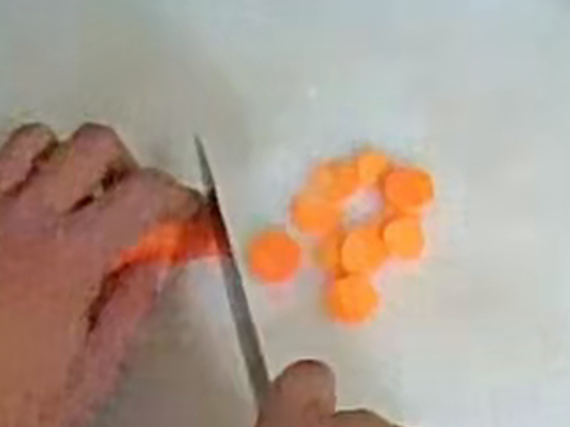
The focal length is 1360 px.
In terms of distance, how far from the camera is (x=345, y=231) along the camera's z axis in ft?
1.862

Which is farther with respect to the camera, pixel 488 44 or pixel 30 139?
pixel 488 44

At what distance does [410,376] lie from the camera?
1.804 feet

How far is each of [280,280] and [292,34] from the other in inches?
4.46

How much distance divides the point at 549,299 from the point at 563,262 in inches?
0.65

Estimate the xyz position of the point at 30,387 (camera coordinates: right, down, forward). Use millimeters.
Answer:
(-89, 61, 477)

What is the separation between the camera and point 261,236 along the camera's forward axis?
1.855 feet

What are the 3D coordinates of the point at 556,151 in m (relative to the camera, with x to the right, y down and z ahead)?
(0.114, -0.026, 0.574)

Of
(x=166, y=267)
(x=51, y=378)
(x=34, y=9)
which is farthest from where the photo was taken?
(x=34, y=9)

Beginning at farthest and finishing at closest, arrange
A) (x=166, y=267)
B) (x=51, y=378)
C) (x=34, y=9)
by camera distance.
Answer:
(x=34, y=9)
(x=166, y=267)
(x=51, y=378)

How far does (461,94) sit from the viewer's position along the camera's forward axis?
1.917 ft

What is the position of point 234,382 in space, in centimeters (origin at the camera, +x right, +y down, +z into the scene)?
(-2.0, 6.8, 54.7)

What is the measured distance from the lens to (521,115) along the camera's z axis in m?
0.579

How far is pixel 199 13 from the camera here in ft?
1.970

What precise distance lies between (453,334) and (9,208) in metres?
0.187

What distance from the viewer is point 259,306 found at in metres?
0.554

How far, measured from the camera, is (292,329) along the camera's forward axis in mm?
551

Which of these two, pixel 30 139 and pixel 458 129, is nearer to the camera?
pixel 30 139

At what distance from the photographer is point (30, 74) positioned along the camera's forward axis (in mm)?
590

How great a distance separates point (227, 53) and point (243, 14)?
0.066 feet

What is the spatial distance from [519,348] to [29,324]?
0.202 metres

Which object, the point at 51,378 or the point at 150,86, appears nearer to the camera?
the point at 51,378
